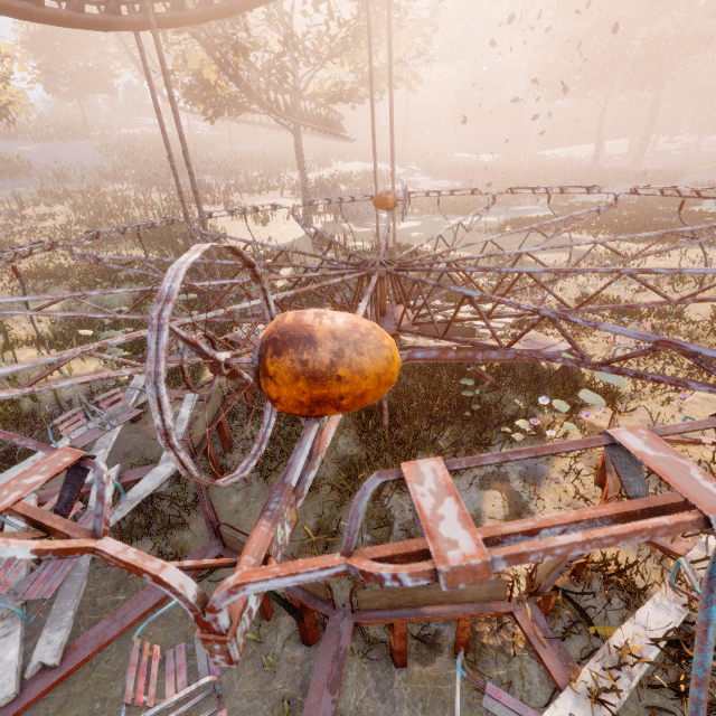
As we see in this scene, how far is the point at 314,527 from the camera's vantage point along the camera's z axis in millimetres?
5918

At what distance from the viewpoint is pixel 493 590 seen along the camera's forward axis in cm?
349

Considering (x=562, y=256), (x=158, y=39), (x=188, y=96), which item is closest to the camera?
(x=158, y=39)

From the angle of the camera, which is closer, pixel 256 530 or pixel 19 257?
pixel 256 530

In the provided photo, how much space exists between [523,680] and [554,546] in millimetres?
4000

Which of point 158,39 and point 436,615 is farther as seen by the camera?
point 158,39

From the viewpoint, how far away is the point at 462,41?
47.5 meters

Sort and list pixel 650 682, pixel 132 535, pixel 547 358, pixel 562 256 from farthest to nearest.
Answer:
pixel 562 256, pixel 132 535, pixel 650 682, pixel 547 358

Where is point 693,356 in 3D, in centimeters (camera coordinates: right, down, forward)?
(183, -1, 196)

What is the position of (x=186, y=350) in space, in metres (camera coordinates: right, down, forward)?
(-0.71, -0.03, 1.47)

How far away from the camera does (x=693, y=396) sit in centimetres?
741

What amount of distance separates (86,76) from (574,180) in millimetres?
60076

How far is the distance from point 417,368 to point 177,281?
7858 mm

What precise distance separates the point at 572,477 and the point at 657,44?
5415cm

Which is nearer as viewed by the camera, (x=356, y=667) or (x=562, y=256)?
(x=356, y=667)

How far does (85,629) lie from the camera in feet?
15.4

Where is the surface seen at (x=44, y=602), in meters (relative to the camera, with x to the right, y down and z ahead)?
(-2.92, 2.28, 3.33)

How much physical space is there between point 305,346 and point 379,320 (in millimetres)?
3983

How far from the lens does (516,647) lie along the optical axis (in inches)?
152

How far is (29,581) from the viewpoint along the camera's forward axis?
139 inches

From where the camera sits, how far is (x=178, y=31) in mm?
16703

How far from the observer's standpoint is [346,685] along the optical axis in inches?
156

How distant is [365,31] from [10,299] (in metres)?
25.0
